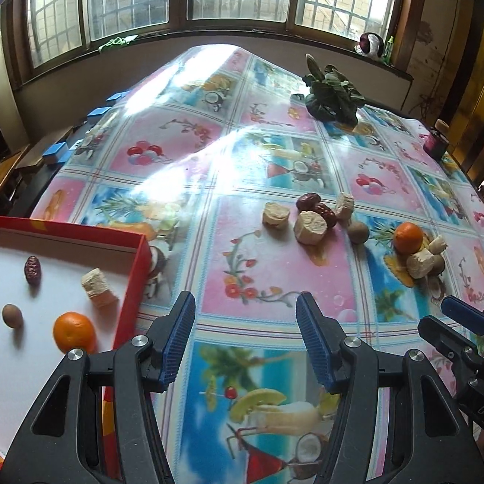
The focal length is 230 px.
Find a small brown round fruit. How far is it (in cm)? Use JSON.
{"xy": [358, 232], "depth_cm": 19.9}
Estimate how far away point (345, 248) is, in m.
0.208
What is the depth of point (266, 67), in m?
0.418
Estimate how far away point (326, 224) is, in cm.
20.5
